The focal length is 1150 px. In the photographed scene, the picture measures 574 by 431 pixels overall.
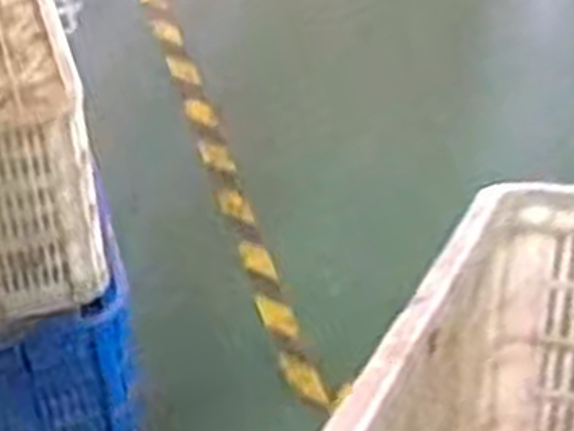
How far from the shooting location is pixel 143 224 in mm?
2851

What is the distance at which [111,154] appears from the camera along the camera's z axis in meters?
2.809

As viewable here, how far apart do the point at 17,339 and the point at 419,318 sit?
1.032m

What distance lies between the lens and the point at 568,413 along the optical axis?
3.221 ft

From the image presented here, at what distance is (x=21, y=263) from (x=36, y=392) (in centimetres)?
21.6

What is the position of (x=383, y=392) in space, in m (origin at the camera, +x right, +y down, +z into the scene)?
(0.044, 0.081, 0.529)

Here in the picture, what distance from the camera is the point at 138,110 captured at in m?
2.774

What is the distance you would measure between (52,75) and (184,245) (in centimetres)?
146.2

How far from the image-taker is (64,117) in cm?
138.6

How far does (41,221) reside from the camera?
4.820 feet

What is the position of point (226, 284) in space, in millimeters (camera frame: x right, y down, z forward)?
(-149, 168, 2835)

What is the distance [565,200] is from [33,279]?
80.1 cm

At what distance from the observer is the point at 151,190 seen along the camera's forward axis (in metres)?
2.822

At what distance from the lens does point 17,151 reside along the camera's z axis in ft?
4.552

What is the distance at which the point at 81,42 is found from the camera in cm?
276.4

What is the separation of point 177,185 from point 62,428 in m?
1.242

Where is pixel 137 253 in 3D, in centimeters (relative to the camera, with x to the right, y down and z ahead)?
(-37.5, 9.4, 287.7)
